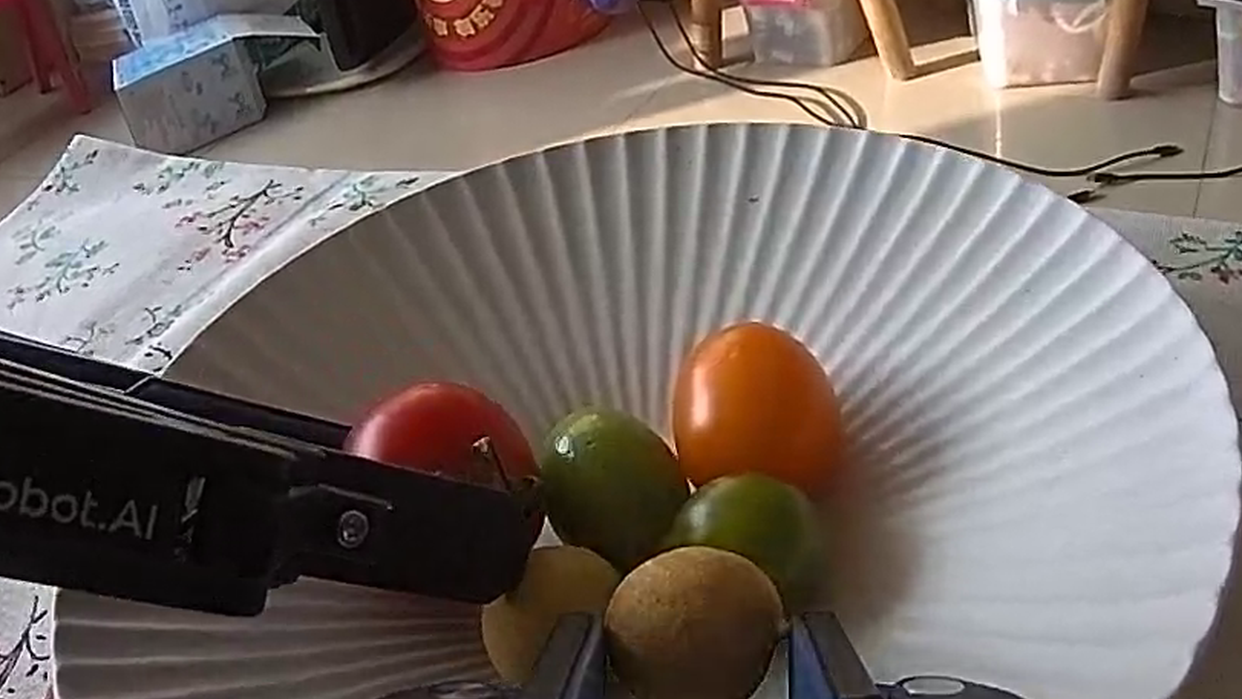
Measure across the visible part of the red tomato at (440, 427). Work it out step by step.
Real size ~ 2.9 cm
Edge pixels: (366, 412), (532, 447)
Size in the image = sqrt((532 - 366)**2 + (447 - 412)**2) = 170 px
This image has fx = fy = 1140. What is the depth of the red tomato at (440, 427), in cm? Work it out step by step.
Distance = focal length * real size / size in the image = 1140 * 2.9 / 170 = 19.4 cm
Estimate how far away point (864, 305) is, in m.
0.234
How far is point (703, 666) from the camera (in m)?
0.135
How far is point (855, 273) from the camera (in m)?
0.238
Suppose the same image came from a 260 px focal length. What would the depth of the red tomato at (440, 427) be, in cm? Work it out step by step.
Distance = focal length * real size / size in the image = 260 * 2.9 / 170 = 4.4 cm
